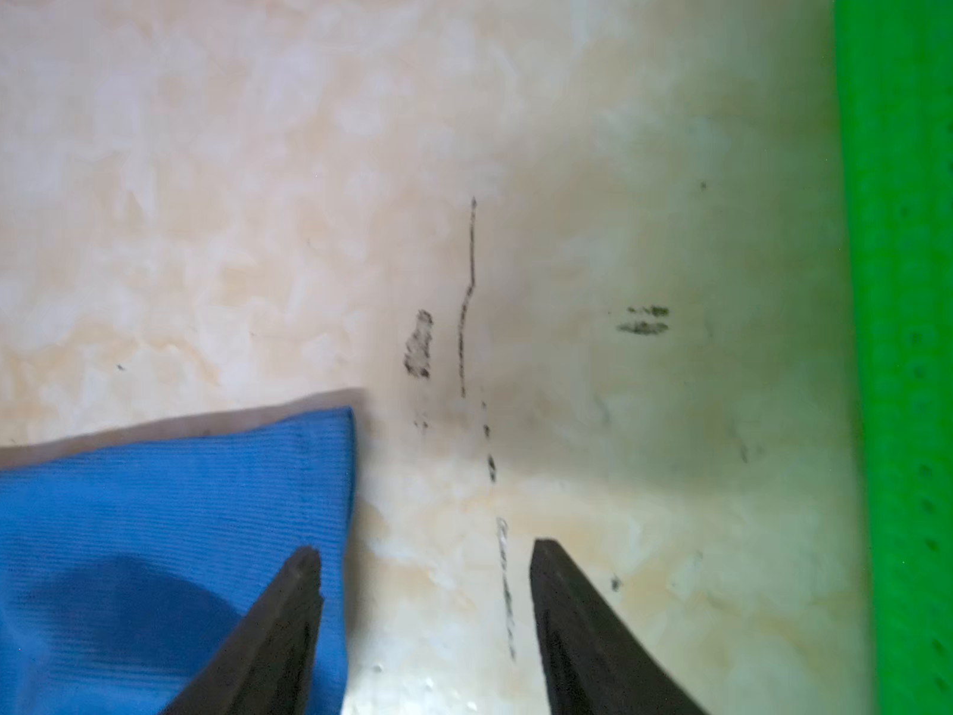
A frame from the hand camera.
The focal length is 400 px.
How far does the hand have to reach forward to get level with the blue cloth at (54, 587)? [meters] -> ~0.038 metres
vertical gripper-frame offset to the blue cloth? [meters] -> down: 0.057 metres
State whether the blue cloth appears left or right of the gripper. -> left
